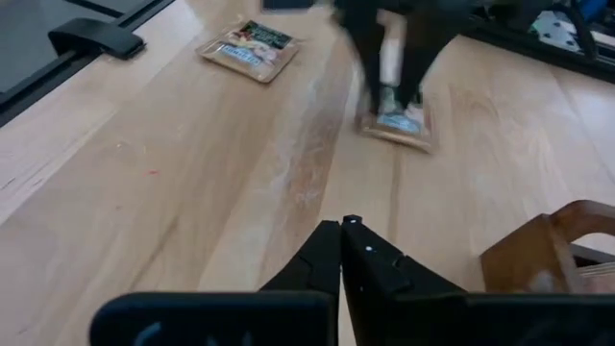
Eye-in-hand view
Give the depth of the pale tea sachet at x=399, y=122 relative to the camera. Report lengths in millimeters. 248 mm
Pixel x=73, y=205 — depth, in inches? 6.1 in
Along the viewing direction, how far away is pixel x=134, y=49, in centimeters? 23.2 cm
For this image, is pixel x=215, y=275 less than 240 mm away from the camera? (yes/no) Yes
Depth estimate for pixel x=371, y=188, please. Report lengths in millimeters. 202 mm
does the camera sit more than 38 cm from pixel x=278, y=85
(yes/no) No
